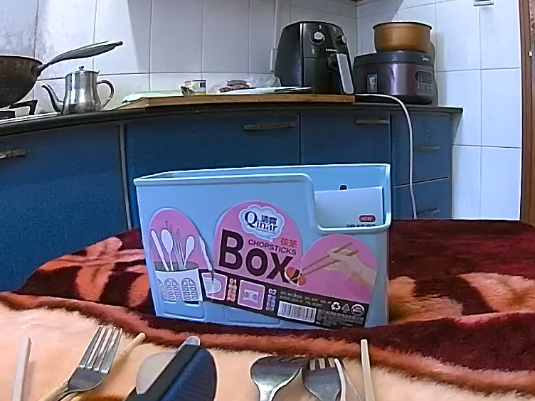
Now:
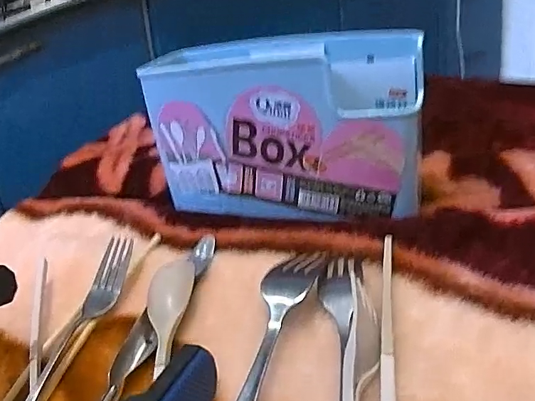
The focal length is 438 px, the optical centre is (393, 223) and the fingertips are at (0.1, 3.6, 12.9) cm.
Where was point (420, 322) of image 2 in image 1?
out of view
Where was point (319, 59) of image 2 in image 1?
[304, 177]
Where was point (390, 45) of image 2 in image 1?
[361, 174]
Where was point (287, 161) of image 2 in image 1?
[269, 272]
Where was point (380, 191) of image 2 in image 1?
[353, 303]
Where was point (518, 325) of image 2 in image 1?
[492, 398]
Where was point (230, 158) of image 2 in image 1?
[216, 268]
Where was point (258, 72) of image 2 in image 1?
[247, 187]
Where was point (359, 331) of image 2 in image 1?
out of view
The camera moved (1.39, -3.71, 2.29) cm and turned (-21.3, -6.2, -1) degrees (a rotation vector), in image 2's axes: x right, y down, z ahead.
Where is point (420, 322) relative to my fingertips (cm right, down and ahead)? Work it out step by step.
In image 1: out of view, so can't triangulate
Depth ≈ 20.0 cm
Right of the camera = (x − centre x) × depth ÷ focal length = (420 − 393) × 20.0 ÷ 438 = 1.2 cm
Down from the camera = (y − centre y) × depth ÷ focal length = (322 − 223) × 20.0 ÷ 438 = 4.5 cm
From the fingertips = (right, down, depth) − fingertips = (1.2, 4.5, 20.0) − (0.1, 3.6, 12.9) = (1.1, 0.9, 7.1) cm
Between the fingers? no
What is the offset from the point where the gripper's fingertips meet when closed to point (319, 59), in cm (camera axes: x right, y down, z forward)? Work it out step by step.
In image 1: (304, 177)
Lens distortion: too large to triangulate
Depth ≈ 22.3 cm
Right of the camera ≈ -4.0 cm
Down from the camera ≈ -8.9 cm
From the fingertips = (right, down, depth) − fingertips = (-4.0, -8.9, 22.3) − (0.1, 3.6, 12.9) = (-4.1, -12.5, 9.4) cm
Between the fingers? no
